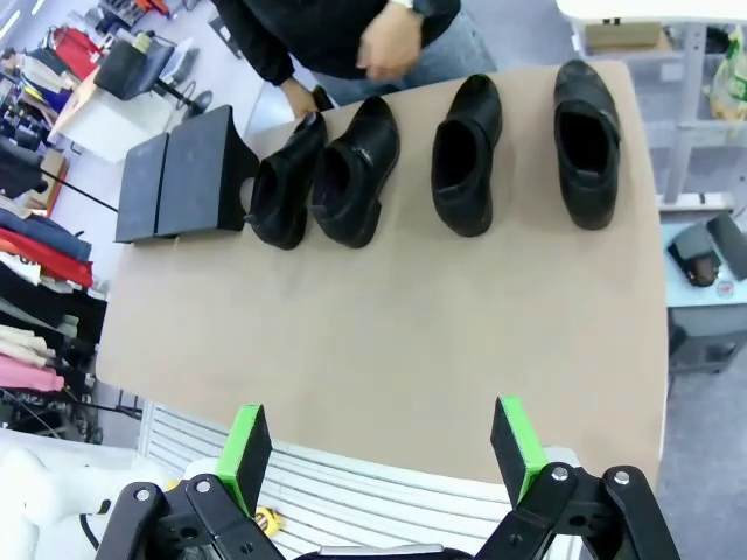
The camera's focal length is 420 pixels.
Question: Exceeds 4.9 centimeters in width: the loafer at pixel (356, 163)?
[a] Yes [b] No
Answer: a

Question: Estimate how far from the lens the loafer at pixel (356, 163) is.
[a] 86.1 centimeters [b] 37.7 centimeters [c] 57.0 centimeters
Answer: c

